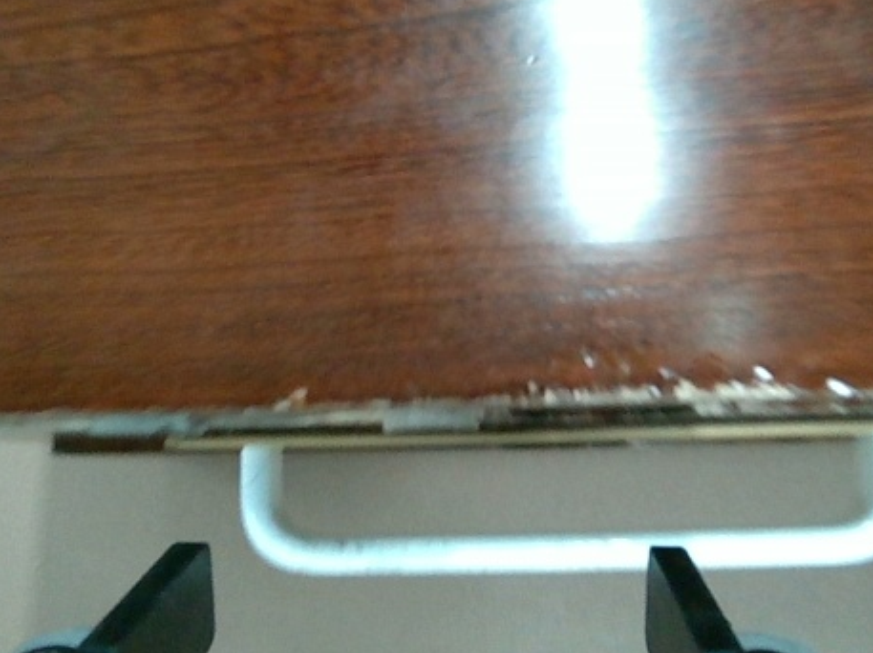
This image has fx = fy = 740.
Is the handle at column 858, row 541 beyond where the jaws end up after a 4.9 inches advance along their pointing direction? yes
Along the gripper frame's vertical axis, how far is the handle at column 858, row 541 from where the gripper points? down 2.2 inches
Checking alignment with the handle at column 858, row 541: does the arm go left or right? right
